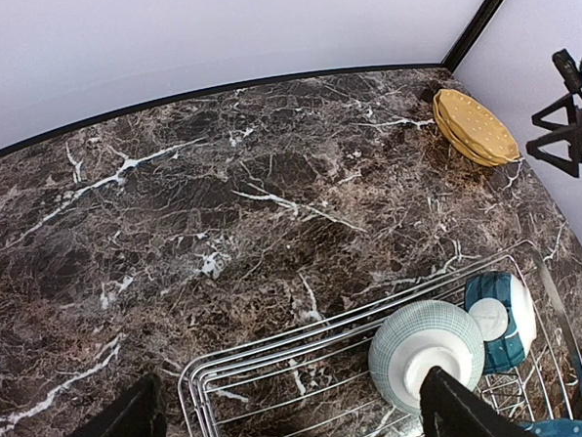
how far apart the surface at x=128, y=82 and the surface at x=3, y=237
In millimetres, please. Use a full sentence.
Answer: Measured point to point, the surface at x=128, y=82 and the surface at x=3, y=237 are 258 millimetres apart.
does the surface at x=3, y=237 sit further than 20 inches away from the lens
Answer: no
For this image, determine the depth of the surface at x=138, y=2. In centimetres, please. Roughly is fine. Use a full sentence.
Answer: From the lens, the surface at x=138, y=2 is about 31 centimetres away.
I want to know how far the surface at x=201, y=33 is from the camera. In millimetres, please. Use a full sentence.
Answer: The z-distance from the camera to the surface at x=201, y=33 is 394 millimetres.
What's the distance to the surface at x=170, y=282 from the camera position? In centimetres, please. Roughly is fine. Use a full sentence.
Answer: The surface at x=170, y=282 is at a depth of 32 centimetres.
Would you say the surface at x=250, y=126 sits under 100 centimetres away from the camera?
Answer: yes
